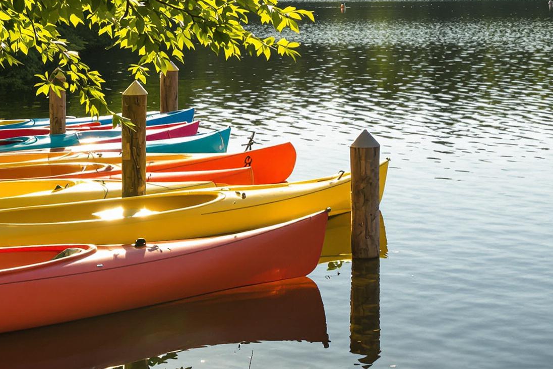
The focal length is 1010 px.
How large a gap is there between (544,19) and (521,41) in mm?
11825

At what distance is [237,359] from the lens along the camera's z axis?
9.21 meters

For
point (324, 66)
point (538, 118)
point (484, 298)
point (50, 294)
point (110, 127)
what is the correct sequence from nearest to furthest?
1. point (50, 294)
2. point (484, 298)
3. point (110, 127)
4. point (538, 118)
5. point (324, 66)

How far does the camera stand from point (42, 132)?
17205 millimetres

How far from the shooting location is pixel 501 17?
54.7 meters

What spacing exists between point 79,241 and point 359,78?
2281 cm

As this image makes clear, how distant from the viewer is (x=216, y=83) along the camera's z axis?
32.2 metres

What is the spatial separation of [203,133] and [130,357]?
26.8ft

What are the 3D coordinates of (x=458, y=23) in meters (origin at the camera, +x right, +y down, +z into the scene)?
(9.10, -8.09, 52.15)

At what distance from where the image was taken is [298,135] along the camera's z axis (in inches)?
874

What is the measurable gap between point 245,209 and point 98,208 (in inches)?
66.9

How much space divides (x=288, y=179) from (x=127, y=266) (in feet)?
24.1

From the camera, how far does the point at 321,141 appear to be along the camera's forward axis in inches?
847

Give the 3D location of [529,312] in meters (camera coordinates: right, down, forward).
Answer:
(2.55, 1.30, 10.62)

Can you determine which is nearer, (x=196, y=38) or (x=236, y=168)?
(x=196, y=38)

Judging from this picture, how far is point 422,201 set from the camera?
1573cm

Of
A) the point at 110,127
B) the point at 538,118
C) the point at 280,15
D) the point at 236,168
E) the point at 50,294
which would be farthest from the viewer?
the point at 538,118

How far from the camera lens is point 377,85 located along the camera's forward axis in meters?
30.8

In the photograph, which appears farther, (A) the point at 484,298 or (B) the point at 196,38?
(A) the point at 484,298

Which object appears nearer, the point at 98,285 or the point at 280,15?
the point at 280,15

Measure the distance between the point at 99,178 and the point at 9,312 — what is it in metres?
3.99

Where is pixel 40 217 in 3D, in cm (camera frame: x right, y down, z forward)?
(-259, 36, 1092)

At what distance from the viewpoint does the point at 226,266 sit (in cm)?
1051
